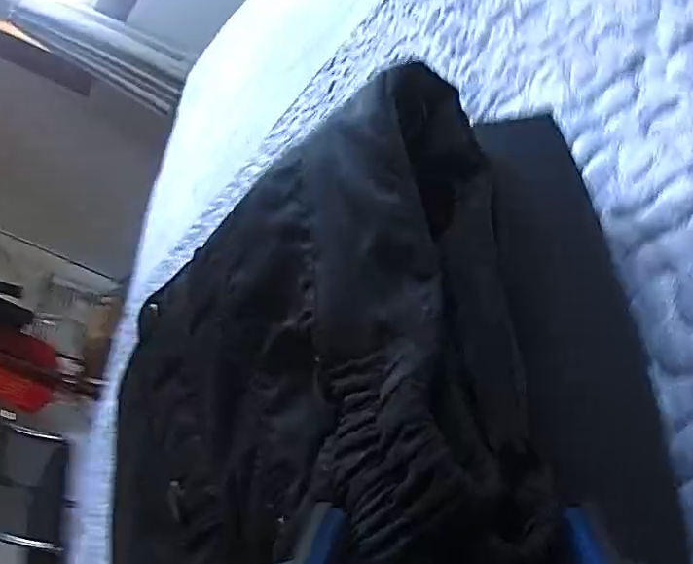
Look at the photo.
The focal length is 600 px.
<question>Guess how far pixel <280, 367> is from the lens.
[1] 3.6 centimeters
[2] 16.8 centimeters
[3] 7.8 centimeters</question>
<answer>2</answer>
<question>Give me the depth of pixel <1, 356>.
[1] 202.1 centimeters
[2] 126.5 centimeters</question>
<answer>1</answer>
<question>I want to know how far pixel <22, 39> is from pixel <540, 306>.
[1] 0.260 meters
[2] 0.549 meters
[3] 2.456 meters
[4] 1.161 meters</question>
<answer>3</answer>
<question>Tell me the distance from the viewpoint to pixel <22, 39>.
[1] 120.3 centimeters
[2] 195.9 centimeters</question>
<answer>2</answer>
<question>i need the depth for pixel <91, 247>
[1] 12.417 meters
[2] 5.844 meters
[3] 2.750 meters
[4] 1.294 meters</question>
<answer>3</answer>
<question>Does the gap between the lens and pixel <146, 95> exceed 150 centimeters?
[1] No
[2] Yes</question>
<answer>2</answer>
